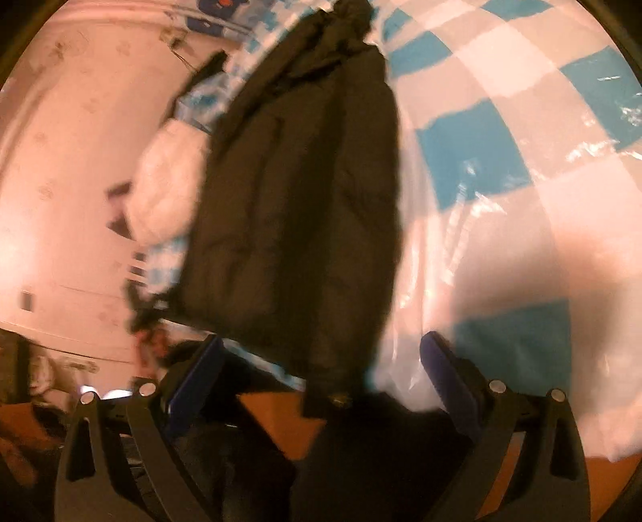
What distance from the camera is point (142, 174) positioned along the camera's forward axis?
60.9 centimetres

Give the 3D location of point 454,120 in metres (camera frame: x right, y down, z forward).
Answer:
(0.077, -0.086, 0.109)

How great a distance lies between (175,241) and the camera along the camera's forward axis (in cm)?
70.5

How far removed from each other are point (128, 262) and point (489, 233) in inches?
47.59

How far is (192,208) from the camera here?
0.612m

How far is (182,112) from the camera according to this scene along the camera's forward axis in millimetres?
670

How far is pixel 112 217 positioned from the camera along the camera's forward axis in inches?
28.46

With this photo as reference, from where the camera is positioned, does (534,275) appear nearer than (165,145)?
Yes

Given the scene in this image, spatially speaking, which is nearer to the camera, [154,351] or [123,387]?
[154,351]

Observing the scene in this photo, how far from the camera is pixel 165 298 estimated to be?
1.420 feet

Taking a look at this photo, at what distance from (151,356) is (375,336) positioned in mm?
498

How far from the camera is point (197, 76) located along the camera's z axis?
26.71 inches

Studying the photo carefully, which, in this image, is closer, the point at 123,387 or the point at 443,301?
the point at 443,301

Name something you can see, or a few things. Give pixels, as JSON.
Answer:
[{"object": "jacket", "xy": [304, 201]}, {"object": "pink wall", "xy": [72, 161]}]

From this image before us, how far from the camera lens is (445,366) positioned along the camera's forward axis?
8.6cm

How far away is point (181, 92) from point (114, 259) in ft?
2.580

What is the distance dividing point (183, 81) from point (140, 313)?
136.0cm

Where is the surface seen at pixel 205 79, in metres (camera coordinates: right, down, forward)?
(-0.449, -0.732, 0.664)
